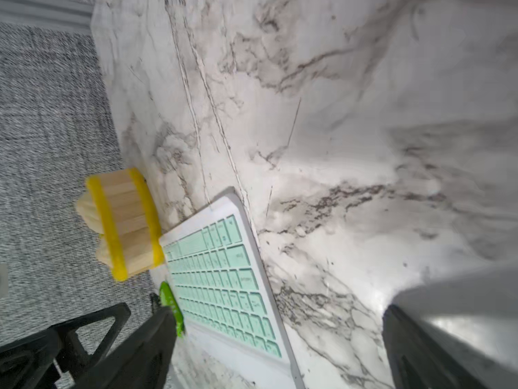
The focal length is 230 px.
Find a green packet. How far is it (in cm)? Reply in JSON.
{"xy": [165, 288], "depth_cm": 39.7}
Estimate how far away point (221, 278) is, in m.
0.217
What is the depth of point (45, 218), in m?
0.434
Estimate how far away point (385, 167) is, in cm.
8.7
